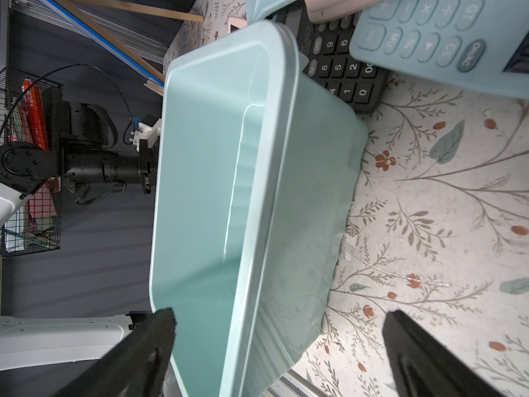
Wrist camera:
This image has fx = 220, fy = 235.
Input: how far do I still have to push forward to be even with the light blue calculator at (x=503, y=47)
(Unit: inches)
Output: 3.9
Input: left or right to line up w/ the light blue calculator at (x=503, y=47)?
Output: right
